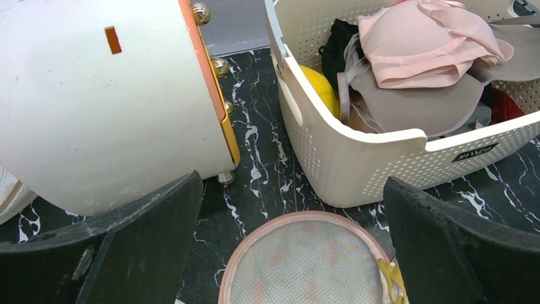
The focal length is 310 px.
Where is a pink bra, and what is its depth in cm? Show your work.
Pixel: (424, 36)
Endpoints: (370, 62), (477, 15)
Size in pixels = √((477 − 370)² + (62 − 15)²) = 117 px
Actual size ≈ 14.2 cm
Depth = focal length × actual size ÷ size in pixels = 310 × 14.2 ÷ 117 = 37.6 cm
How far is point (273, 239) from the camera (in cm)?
38.4
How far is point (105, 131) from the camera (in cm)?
23.9
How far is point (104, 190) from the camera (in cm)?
28.2
